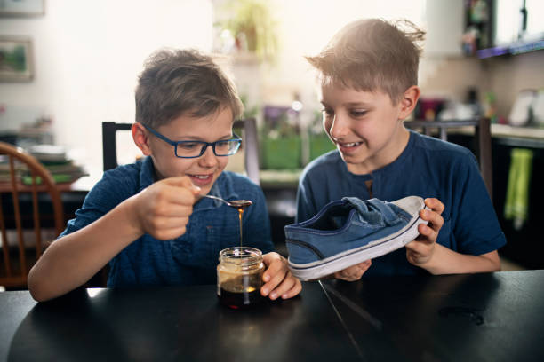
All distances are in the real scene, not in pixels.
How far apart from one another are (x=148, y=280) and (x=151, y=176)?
0.88 feet

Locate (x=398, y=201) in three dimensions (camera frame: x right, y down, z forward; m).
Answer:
(0.24, 0.04, 0.79)

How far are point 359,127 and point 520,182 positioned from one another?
2119 millimetres

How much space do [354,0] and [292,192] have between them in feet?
7.18

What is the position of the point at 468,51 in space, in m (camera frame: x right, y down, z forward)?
(1.78, -1.18, 3.78)

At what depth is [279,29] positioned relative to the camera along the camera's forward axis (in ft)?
11.4

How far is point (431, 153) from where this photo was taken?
45.4 inches

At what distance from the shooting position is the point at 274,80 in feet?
12.1

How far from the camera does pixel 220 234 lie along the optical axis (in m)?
1.11

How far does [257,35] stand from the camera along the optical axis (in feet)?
11.1

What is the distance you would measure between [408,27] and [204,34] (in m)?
2.89

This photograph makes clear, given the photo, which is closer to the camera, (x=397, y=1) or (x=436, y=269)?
(x=436, y=269)

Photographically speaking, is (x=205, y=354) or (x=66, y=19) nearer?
(x=205, y=354)

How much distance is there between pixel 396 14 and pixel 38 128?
11.2ft

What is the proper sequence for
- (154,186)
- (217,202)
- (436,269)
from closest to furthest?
1. (154,186)
2. (436,269)
3. (217,202)

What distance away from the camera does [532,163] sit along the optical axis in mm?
2611

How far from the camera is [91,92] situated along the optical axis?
3.78m

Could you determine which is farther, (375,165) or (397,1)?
(397,1)

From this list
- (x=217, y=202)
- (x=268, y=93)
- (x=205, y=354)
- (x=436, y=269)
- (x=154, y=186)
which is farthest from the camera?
(x=268, y=93)

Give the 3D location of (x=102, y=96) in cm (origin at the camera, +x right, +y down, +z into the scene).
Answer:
(-154, -77, 378)

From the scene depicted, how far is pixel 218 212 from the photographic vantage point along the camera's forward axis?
3.68 feet

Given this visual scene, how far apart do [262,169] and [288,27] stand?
55.0 inches

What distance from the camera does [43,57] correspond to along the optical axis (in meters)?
3.74
